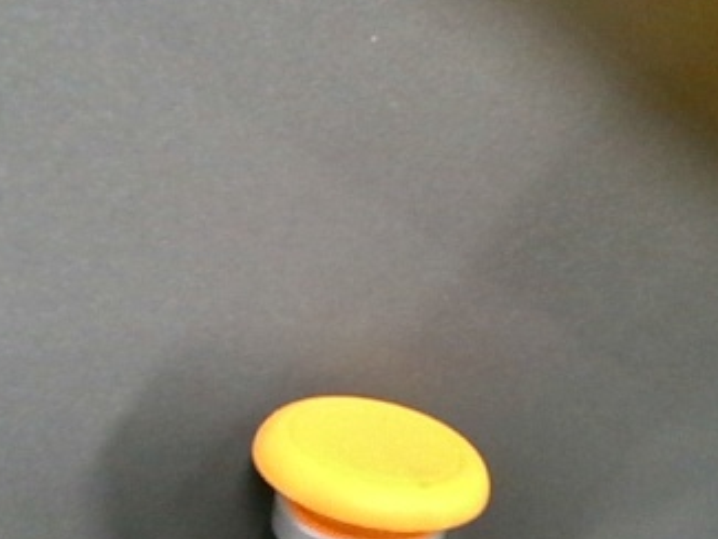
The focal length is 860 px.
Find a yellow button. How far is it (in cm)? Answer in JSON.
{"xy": [370, 464], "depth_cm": 13.3}
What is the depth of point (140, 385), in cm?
15.3
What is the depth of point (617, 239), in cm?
15.6
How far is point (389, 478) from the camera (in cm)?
13.0
